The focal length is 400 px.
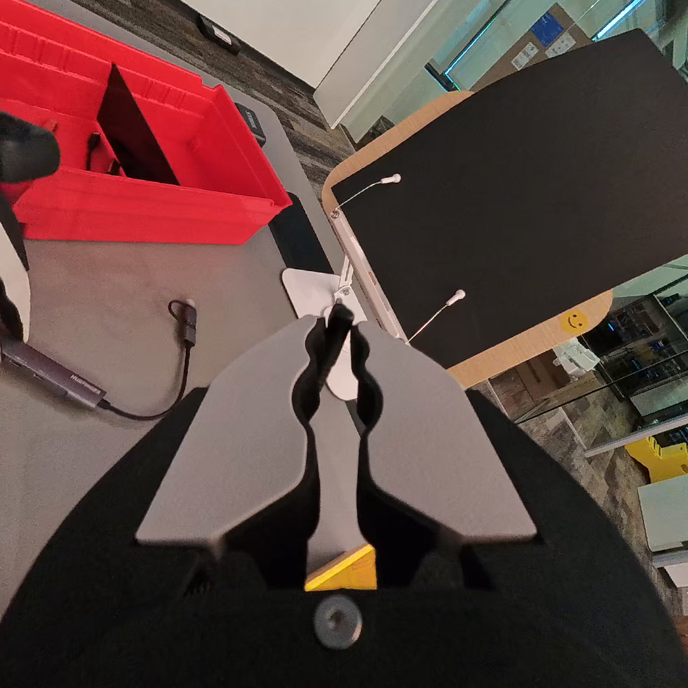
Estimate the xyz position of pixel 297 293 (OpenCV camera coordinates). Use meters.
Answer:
(-0.070, -0.077, 0.606)

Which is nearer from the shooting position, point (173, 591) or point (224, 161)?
point (173, 591)

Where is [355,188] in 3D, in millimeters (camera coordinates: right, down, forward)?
(17, -205, 524)

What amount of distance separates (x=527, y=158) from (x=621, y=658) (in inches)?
20.49

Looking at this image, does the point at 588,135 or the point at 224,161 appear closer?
the point at 588,135

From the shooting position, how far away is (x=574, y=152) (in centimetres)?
45.7

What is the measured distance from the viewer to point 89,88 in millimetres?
464

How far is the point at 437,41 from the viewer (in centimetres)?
312.3

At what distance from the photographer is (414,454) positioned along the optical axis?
7.9 cm

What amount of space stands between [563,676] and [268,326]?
50.6 cm

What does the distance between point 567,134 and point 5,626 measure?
1.916ft

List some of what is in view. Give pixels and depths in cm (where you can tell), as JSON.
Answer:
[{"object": "red bin", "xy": [116, 158], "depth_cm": 48.9}, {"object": "thin black cable plug", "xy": [338, 322]}]

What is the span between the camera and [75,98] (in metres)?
0.465

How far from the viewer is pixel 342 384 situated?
0.571 metres

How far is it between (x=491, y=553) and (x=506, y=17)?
504.0cm

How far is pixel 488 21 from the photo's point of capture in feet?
12.138

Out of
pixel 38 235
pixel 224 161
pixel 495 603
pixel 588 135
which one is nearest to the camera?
pixel 495 603

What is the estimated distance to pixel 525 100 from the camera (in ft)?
1.574
